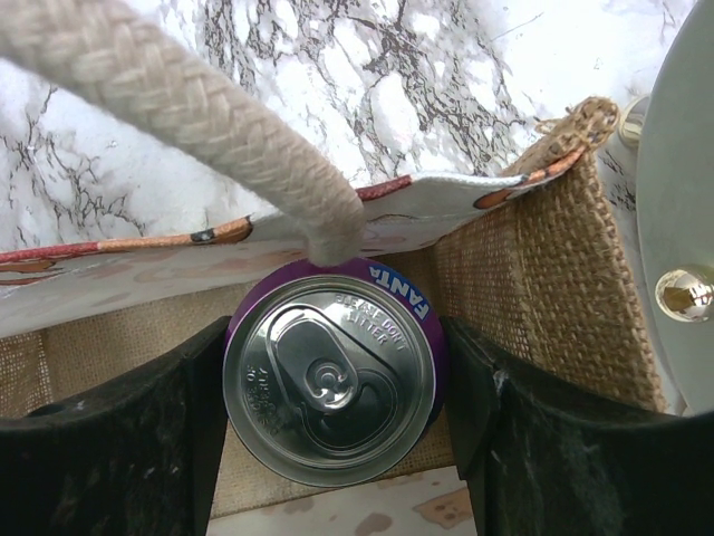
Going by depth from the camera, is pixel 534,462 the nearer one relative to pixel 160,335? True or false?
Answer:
True.
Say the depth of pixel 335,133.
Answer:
8.8 inches.
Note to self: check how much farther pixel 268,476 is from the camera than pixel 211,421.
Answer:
4.4 inches.
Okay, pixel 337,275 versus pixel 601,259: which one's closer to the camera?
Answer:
Pixel 601,259.
